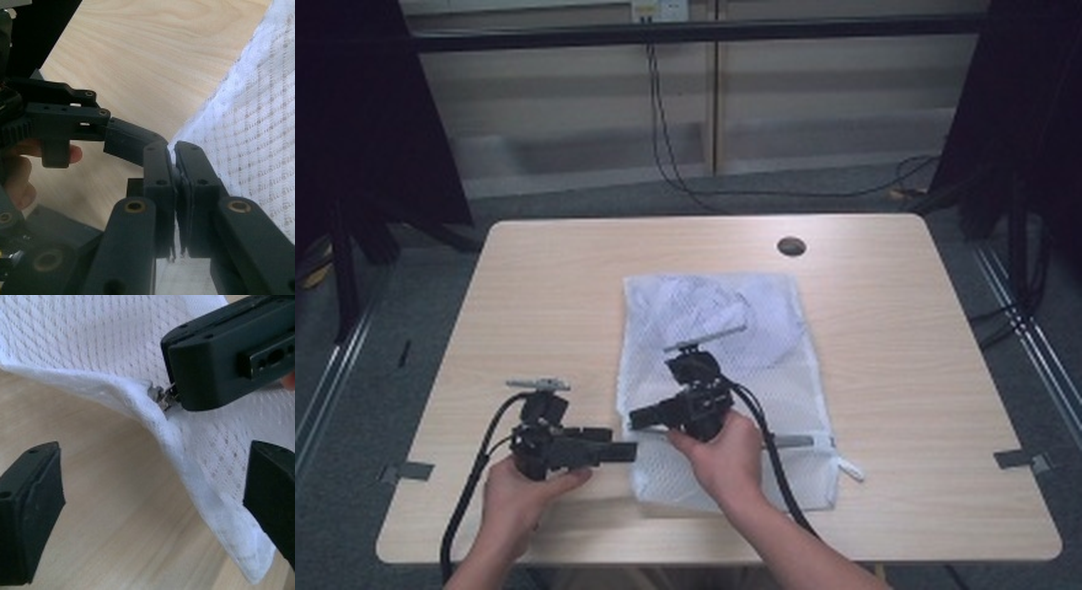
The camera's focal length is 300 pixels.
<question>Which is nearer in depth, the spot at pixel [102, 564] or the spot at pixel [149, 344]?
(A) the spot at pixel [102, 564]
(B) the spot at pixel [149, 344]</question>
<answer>A</answer>
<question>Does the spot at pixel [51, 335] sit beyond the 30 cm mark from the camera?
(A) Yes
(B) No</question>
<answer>B</answer>
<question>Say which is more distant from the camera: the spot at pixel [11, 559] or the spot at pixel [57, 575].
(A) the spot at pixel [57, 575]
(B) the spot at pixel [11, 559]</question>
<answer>A</answer>
